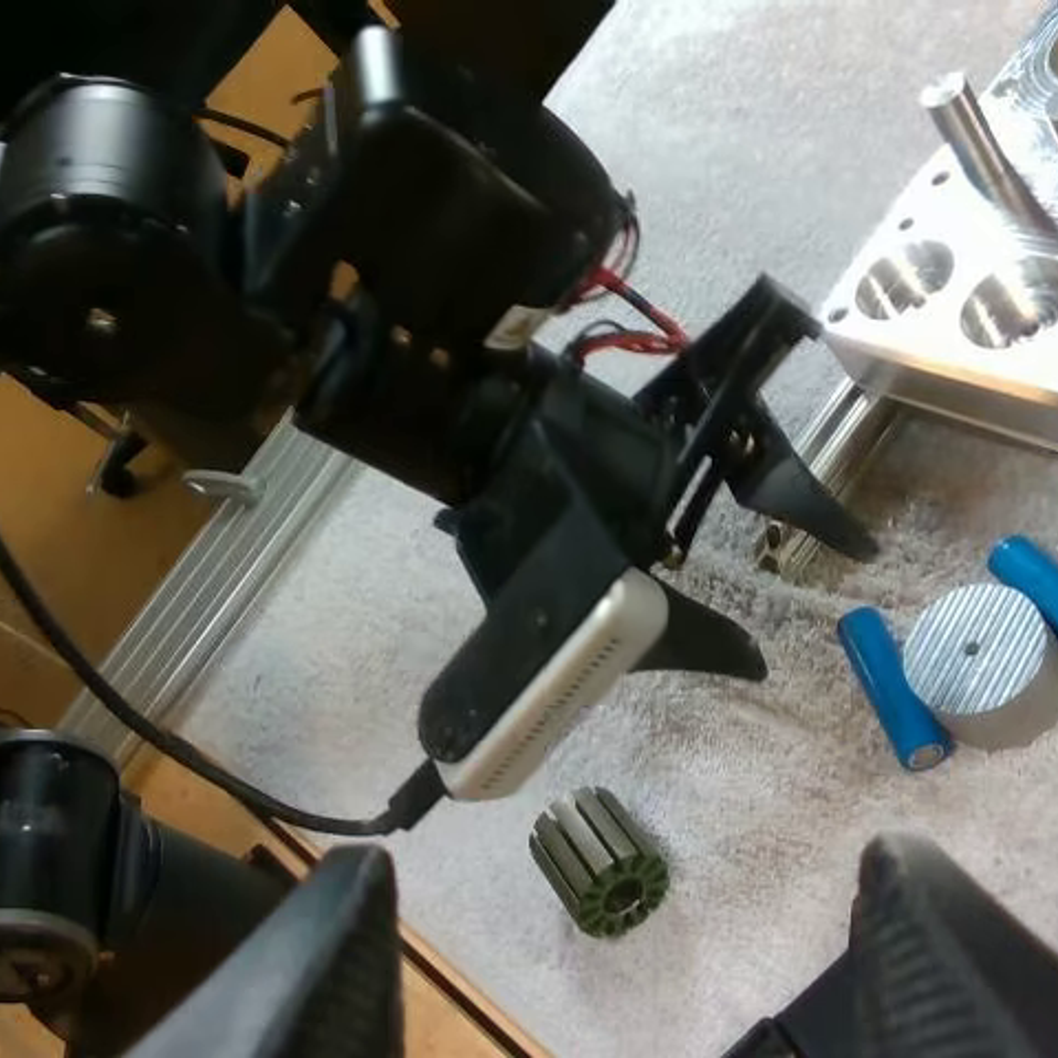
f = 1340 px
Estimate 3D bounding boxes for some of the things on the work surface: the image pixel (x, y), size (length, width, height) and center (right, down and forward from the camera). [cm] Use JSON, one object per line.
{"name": "blue cylinder", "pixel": [918, 741], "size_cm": [6.4, 1.8, 1.9], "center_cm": [13.2, 5.8, 48.3]}
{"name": "round metal cylinder", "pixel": [607, 873], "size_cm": [4.0, 3.9, 3.7], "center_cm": [3.0, 12.7, 50.7]}

